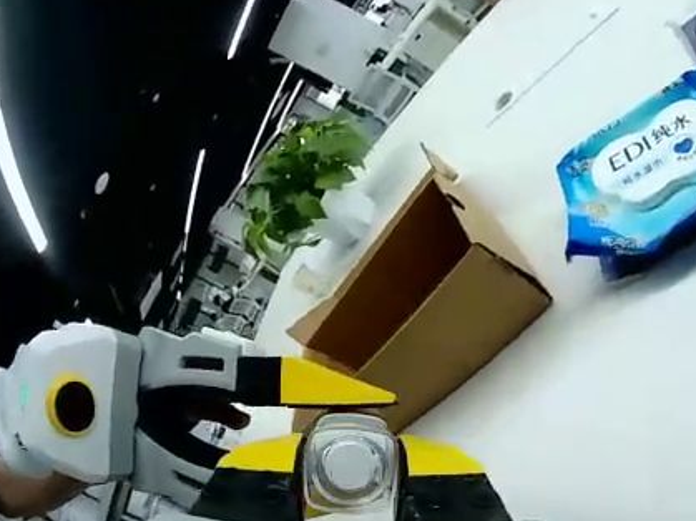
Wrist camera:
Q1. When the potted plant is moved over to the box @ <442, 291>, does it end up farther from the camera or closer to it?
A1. closer

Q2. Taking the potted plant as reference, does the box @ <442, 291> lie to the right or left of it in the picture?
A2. right

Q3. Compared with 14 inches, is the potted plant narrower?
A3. yep

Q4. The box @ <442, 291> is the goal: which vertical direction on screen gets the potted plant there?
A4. down

